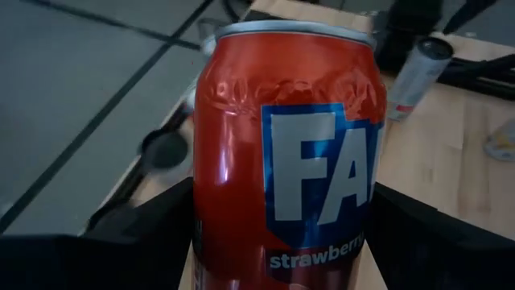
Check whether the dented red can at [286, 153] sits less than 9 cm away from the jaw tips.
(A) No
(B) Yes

B

